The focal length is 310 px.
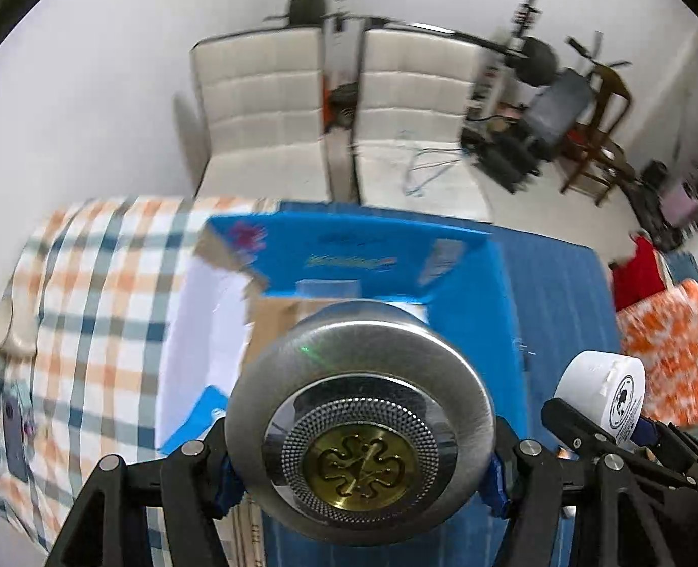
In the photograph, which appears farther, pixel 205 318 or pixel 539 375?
pixel 539 375

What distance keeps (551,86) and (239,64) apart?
1604 mm

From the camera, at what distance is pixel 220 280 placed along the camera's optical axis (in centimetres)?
33.6

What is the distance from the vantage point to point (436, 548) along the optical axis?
0.840 feet

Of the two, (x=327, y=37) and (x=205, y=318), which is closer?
(x=205, y=318)

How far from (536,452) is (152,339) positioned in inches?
16.80

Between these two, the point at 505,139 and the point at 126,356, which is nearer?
the point at 126,356

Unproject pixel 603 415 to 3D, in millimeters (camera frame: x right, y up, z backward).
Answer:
(126, -63, -104)

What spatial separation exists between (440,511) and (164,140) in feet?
3.777

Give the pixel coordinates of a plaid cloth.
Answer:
(90,302)

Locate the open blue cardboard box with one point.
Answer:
[388, 257]

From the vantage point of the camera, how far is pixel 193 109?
942 mm

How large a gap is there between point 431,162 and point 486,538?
1.004 metres

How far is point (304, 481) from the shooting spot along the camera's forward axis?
2.77 inches

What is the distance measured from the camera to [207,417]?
0.902 feet

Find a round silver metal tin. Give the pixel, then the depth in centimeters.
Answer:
[360, 424], 7.1 centimeters

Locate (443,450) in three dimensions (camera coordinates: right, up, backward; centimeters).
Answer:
(2.5, -4.4, -7.0)

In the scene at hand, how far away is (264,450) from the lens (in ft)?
0.235

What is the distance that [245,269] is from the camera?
0.357m

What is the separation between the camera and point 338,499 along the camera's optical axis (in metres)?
0.070
